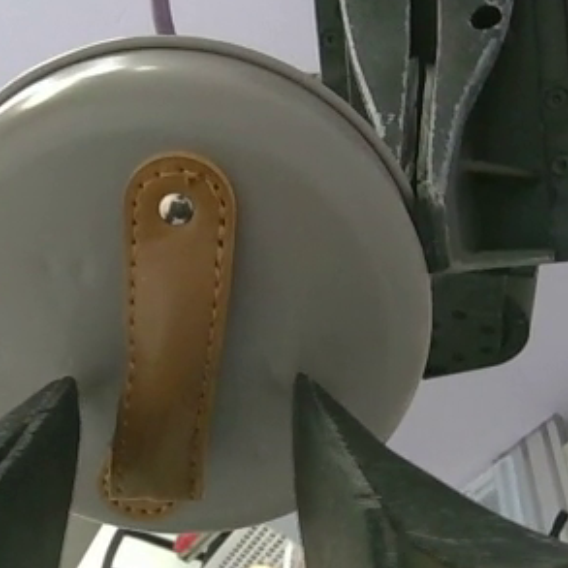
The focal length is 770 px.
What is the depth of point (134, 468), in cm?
14.8
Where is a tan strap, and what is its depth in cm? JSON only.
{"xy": [173, 324], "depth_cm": 13.3}
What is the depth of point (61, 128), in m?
0.12
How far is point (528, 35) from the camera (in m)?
0.20
